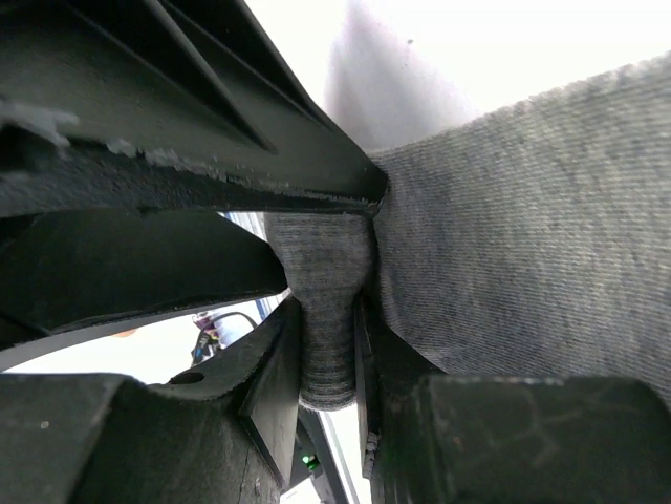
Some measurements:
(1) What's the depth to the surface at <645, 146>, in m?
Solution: 0.062
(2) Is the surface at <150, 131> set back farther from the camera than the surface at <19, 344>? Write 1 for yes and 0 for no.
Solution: 0
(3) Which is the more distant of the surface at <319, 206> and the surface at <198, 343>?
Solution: surface at <198, 343>
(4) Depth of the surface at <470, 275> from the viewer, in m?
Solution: 0.100
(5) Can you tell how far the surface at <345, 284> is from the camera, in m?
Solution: 0.131
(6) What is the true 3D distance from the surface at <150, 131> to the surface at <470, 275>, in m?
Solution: 0.075
